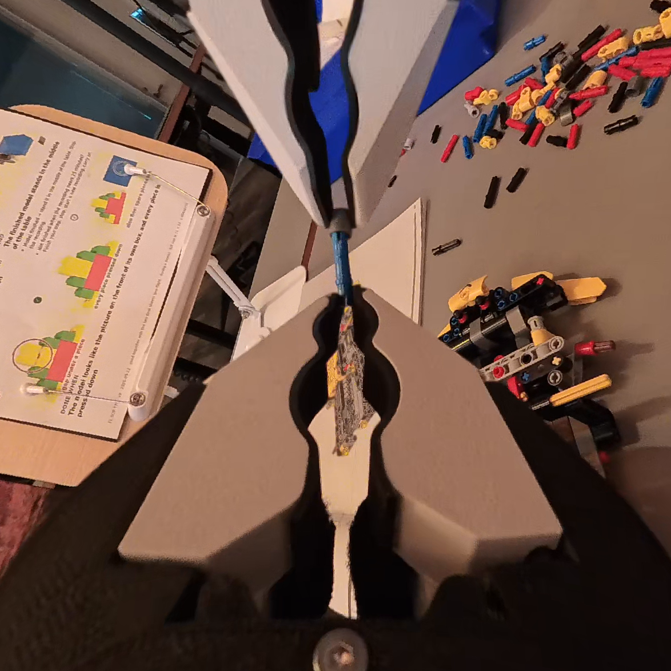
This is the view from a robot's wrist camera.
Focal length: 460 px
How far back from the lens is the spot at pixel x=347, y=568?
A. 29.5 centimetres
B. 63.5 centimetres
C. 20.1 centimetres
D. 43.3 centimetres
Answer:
A
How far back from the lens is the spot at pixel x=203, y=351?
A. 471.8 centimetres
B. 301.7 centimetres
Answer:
B
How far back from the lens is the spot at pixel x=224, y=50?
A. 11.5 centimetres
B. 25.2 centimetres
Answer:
A
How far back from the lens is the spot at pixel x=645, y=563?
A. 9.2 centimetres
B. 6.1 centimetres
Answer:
B
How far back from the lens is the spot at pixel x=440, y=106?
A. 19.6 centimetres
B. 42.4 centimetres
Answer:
B
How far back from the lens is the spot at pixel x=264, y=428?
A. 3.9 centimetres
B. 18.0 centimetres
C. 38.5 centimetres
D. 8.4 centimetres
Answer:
D
